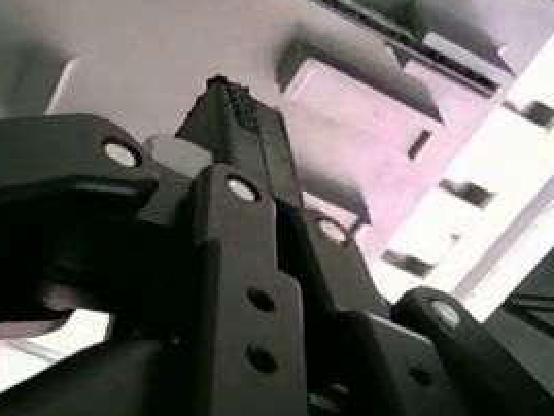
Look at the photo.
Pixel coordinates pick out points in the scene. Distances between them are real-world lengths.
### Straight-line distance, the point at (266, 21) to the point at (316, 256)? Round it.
7 inches

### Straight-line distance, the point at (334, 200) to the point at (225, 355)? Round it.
9 inches

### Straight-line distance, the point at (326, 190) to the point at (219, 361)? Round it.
9 inches

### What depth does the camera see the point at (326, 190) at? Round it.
12 inches

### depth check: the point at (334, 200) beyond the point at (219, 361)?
yes

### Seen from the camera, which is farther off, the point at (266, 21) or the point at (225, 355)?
the point at (266, 21)

